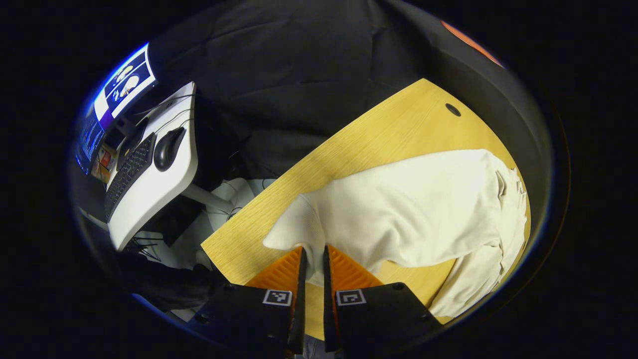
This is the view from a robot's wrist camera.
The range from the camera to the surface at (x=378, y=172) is 183 mm.
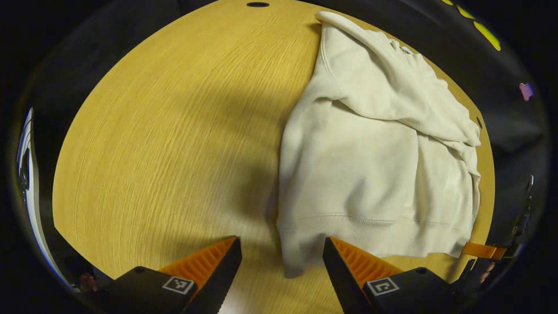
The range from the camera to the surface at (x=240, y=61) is 147 mm.
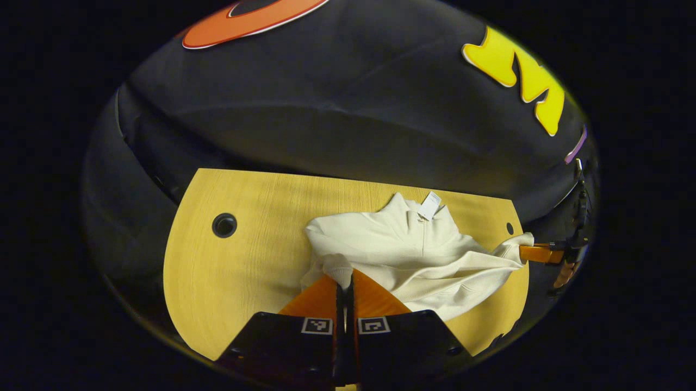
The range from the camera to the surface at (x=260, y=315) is 59 mm.
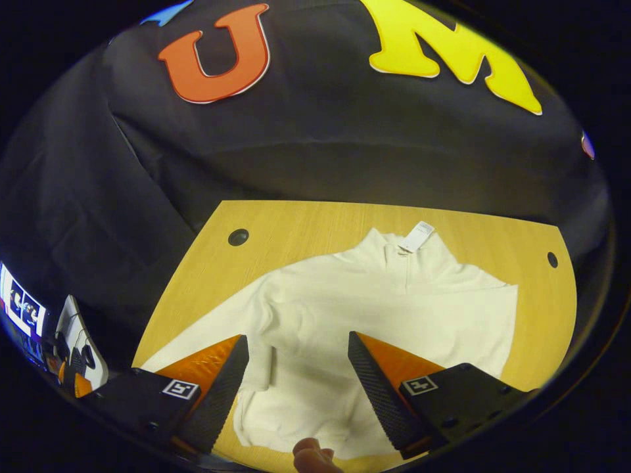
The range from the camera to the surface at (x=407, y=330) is 293 mm.
